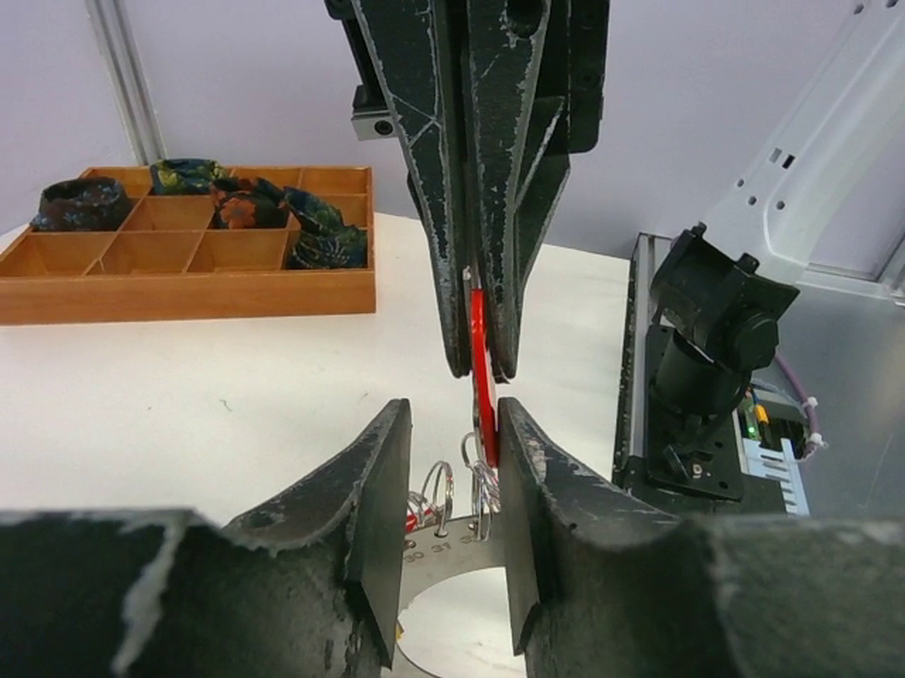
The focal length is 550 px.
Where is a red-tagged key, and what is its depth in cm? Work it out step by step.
Location: (481, 410)
Edge pixels: (474, 288), (491, 467)
Size in pixels = sqrt((491 - 474)^2 + (467 - 288)^2) = 180 px
Real size ≈ 4.6 cm
Depth = focal length * real size / size in pixels = 550 * 4.6 / 180 = 14.1 cm
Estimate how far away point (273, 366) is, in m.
0.484
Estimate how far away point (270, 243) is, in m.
0.574
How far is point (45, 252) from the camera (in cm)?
54.6
